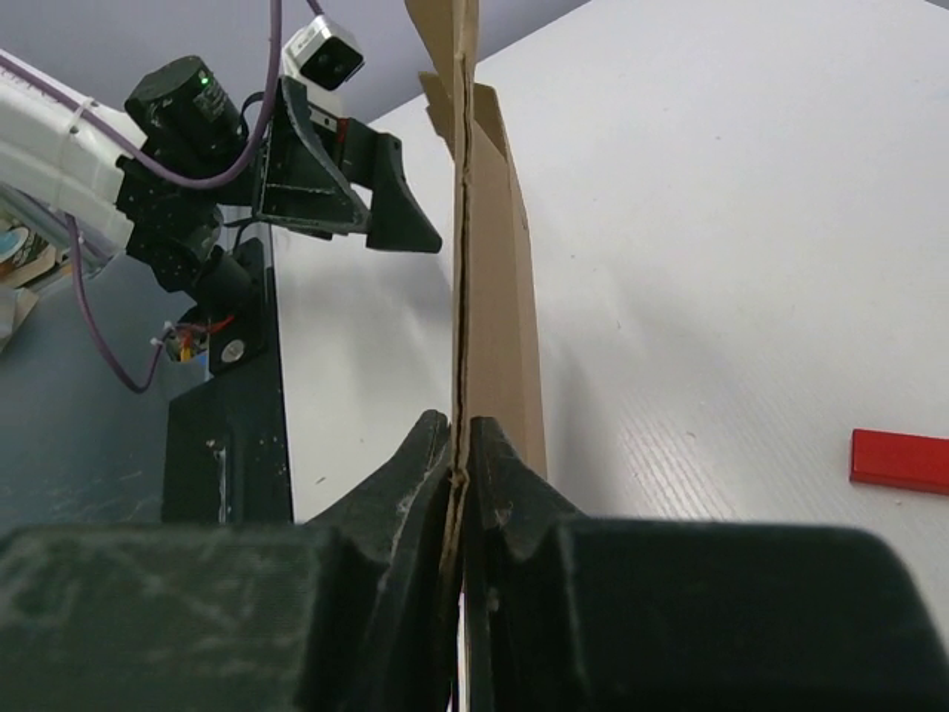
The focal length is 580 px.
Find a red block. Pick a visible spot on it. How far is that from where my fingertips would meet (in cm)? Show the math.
Where the fingertips would meet: pixel (460, 424), depth ≈ 14.9 cm
Red block: pixel (900, 459), depth ≈ 31.9 cm
Ahead = object depth − fingertip depth = 31.9 − 14.9 = 17.0 cm
Right of the fingertips ≈ 24.1 cm
Down from the fingertips ≈ 4.1 cm
Distance = √(ahead² + right² + down²) = √(17.0² + 24.1² + 4.1²) = 29.8 cm
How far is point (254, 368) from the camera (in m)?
0.590
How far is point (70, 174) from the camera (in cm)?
48.9
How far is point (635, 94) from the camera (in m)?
0.610
